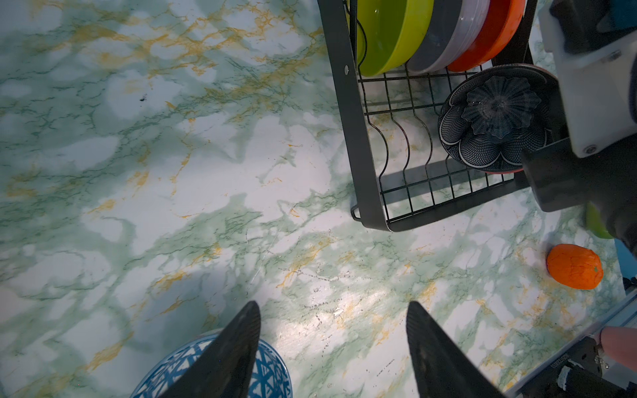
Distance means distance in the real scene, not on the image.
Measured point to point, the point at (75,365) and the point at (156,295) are 69 millimeters apart.
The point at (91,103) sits 200 millimeters from the camera.
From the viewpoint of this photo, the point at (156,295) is 206 millimeters away.
